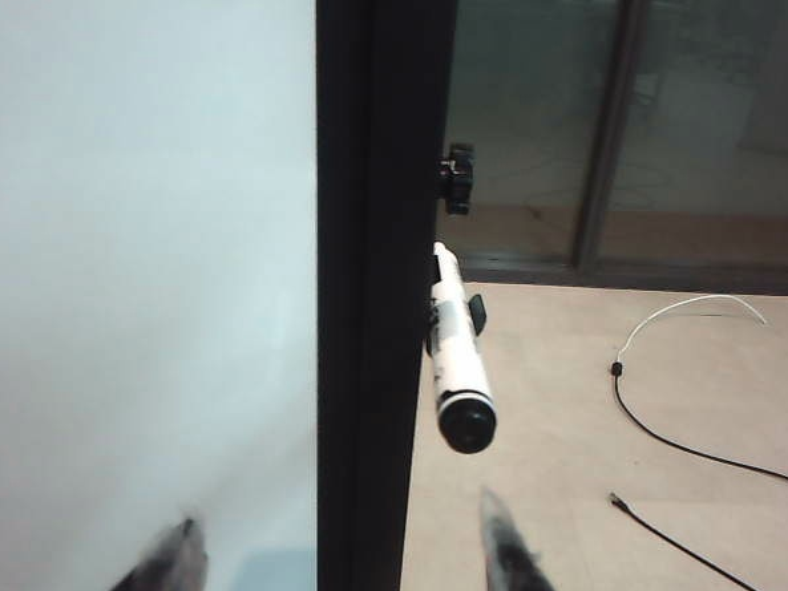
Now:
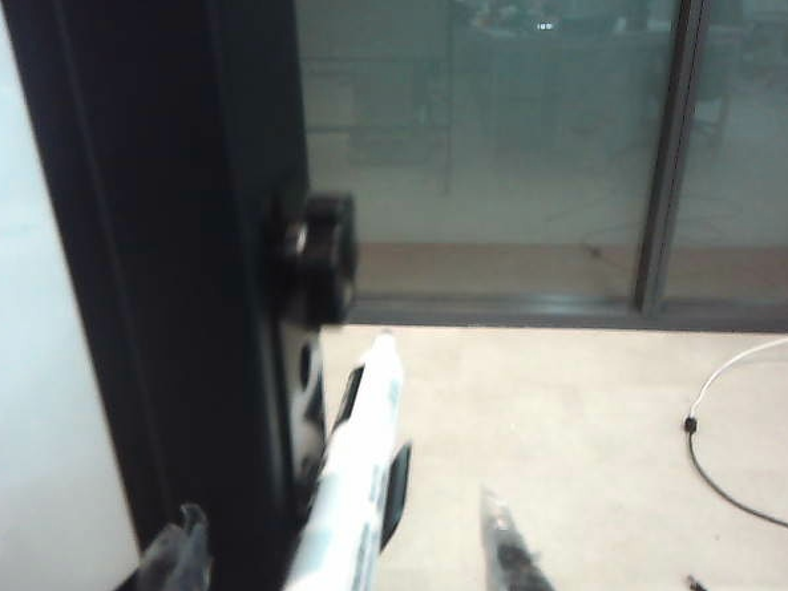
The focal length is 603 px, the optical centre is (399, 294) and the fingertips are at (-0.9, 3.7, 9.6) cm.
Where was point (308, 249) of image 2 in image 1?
[458, 170]
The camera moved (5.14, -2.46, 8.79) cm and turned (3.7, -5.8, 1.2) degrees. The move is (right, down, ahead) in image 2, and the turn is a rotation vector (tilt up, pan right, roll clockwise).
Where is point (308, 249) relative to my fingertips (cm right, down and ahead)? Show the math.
In image 1: (458, 170)
Lens distortion: small
Without the rotation = (458, 170) rotated by (-3.7, 5.8, -1.2) degrees = (517, 207)
Shift in x = 517 - 308 = 209 px
Pixels from centre = 517 - 399 = 118 px
Depth = (focal length * move right - pixels from centre * move ahead) / shift = (603 * 5.14 - 118 * 8.79) / 209 = (3099.42 - 1037.22) / 209 = 2062.2 / 209 = 9.9 cm
Right of the camera = (x - centre x) * depth / focal length = (308 - 399) * 9.9 / 603 = -1.5 cm
Down from the camera = (y - centre y) * depth / focal length = (249 - 294) * 9.9 / 603 = -0.7 cm
From the fingertips = (right, down, depth) - fingertips = (-1.5, -0.7, 9.9) - (-0.9, 3.7, 9.6) = (-0.6, -4.4, 0.3) cm
Between the fingers? no
